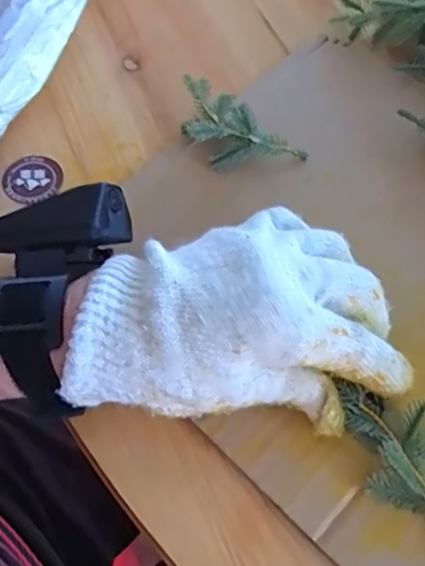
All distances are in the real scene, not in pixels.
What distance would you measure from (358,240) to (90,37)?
0.227 meters

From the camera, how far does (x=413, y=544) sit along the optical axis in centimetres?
25.1

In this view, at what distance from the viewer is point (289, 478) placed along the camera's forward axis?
0.861ft

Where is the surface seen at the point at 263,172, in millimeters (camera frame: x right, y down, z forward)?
(30, -65, 339)

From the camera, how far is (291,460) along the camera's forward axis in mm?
265

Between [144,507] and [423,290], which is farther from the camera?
[423,290]

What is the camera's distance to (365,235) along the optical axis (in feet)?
1.040

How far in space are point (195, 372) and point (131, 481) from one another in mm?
76

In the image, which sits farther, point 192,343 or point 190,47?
point 190,47

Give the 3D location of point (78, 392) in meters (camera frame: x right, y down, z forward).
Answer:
(-0.054, 0.044, 0.238)

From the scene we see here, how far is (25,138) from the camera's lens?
0.353 metres

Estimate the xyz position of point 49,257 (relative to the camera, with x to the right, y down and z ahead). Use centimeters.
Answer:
(-7.5, -1.2, 27.0)

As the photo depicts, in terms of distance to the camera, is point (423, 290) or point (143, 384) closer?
point (143, 384)

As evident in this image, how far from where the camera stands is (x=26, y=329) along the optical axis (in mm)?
241

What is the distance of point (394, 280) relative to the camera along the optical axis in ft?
1.001

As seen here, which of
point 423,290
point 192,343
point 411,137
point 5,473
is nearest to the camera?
point 192,343

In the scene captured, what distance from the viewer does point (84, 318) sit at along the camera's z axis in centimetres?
23.0

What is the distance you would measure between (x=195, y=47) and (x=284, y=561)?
325 millimetres

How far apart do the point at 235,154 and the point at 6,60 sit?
0.144 meters

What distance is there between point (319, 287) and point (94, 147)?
0.181 metres

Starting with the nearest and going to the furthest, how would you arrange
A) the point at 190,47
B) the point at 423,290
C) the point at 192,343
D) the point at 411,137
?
the point at 192,343 → the point at 423,290 → the point at 411,137 → the point at 190,47

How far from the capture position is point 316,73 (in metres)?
0.376

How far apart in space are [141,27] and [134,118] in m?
0.083
